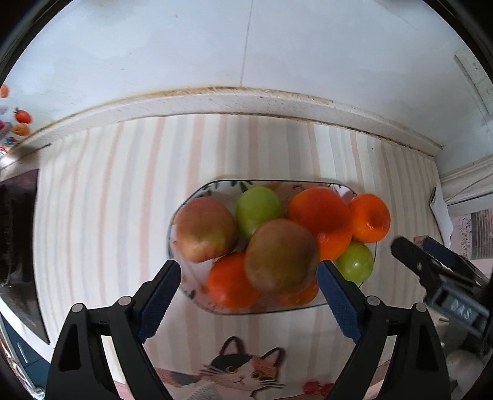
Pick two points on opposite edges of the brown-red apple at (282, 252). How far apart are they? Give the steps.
Physical size ~ 5.9 cm
Edge pixels: (272, 295), (290, 220)
Apparent size = sqrt((290 - 272)**2 + (295 - 220)**2) = 77 px
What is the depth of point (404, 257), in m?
0.108
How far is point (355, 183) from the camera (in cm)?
26.7
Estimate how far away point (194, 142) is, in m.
0.251
